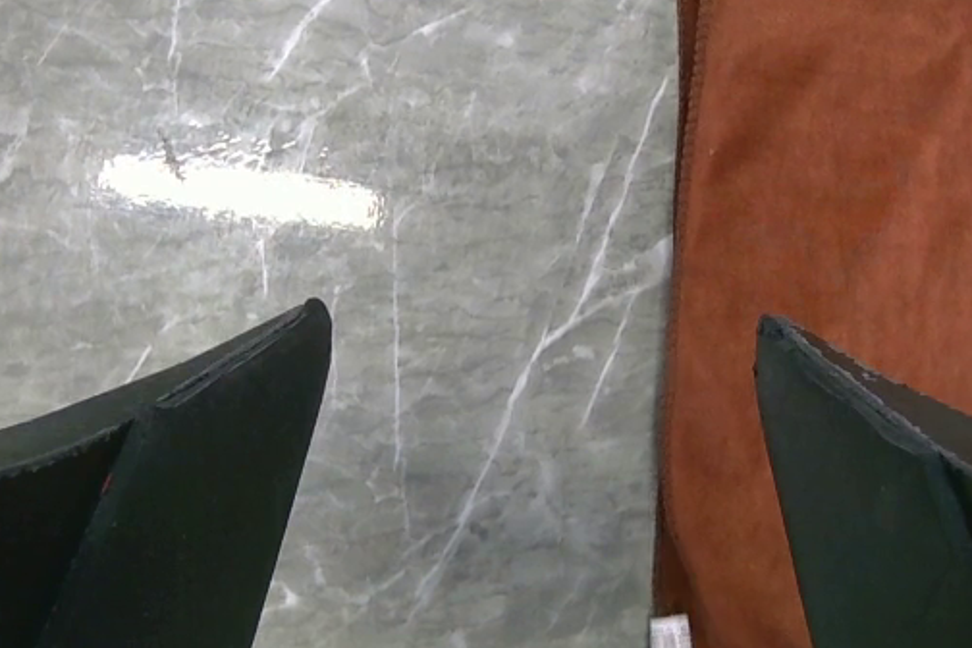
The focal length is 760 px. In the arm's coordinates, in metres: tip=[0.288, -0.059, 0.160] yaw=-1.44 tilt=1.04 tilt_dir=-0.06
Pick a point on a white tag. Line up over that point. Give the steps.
White tag: at (674, 639)
Going straight down, the gripper lands at: (441, 330)
Gap right in the image ≈ 0.093 m
Gap up in the image ≈ -0.119 m
Image right, in the arm's axes = (cos(yaw), sin(yaw)) = (cos(-1.44), sin(-1.44)) = (0.130, -0.991)
Image up, in the arm's axes = (-sin(yaw), cos(yaw)) = (0.991, 0.130)
Move = gap right × image right + gap up × image up = 0.093 × (0.130, -0.991) + (-0.119) × (0.991, 0.130) = (-0.106, -0.108) m
Goal = tip + move = (0.288, -0.059) + (-0.106, -0.108) = (0.182, -0.167) m
Length of the move = √((-0.106)² + (-0.108)²) = 0.151 m
Lined up to begin with (within 0.02 m)? 0.151 ≥ 0.02, so no
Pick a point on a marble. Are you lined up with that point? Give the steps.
Marble: at (309, 31)
Going straight down, the gripper lands at: (441, 330)
Gap right in the image ≈ -0.054 m
Gap up in the image ≈ 0.112 m
Image right, in the arm's axes = (cos(yaw), sin(yaw)) = (cos(-1.44), sin(-1.44)) = (0.130, -0.991)
Image up, in the arm's axes = (-sin(yaw), cos(yaw)) = (0.991, 0.130)
Move = gap right × image right + gap up × image up = -0.054 × (0.130, -0.991) + 0.112 × (0.991, 0.130) = (0.104, 0.068) m
Goal = tip + move = (0.288, -0.059) + (0.104, 0.068) = (0.392, 0.009) m
Length of the move = √(0.104² + 0.068²) = 0.124 m
Lined up (within 0.02 m)? 0.124 ≥ 0.02, so no
